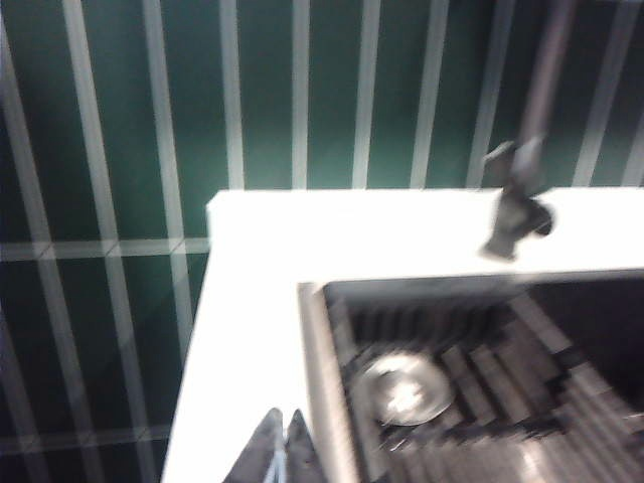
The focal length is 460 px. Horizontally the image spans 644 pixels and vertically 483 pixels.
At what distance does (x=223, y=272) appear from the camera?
498mm

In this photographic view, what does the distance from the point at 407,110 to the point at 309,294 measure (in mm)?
261

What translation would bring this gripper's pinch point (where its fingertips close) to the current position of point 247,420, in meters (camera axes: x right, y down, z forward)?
(-0.047, 0.081, 0.212)

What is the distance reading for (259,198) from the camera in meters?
0.569

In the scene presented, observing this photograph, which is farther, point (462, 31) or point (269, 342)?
point (462, 31)

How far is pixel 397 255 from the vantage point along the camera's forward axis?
21.91 inches

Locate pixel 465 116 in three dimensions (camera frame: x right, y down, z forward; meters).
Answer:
(0.166, -0.156, 0.566)

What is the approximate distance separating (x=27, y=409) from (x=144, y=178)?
0.382 metres

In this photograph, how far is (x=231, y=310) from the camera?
1.410ft

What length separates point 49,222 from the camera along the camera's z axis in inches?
21.43

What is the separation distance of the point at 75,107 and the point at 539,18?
536mm

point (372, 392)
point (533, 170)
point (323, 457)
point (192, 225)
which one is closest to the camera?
point (323, 457)

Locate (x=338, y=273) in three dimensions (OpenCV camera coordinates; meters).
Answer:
(0.009, 0.034, 0.507)

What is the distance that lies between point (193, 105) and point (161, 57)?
0.185ft

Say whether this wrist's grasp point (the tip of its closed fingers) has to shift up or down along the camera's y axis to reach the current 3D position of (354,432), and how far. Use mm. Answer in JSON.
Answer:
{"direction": "down", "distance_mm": 96}

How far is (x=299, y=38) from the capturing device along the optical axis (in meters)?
0.505

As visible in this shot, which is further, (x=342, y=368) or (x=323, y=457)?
(x=342, y=368)

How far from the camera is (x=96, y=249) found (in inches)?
22.21

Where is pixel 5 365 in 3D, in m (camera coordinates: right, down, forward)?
(-0.432, 0.163, 0.607)

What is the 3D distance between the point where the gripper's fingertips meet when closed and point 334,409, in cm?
23.6

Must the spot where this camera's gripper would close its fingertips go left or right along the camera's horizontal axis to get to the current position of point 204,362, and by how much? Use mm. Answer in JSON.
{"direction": "left", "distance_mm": 90}

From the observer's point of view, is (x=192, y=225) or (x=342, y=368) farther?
(x=192, y=225)

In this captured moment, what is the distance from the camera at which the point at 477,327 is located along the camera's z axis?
49.3 cm

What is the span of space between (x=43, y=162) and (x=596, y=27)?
0.666 metres

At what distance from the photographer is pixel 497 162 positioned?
0.445 m

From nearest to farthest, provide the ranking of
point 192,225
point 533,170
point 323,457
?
point 323,457, point 533,170, point 192,225

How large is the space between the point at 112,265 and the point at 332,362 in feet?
1.161
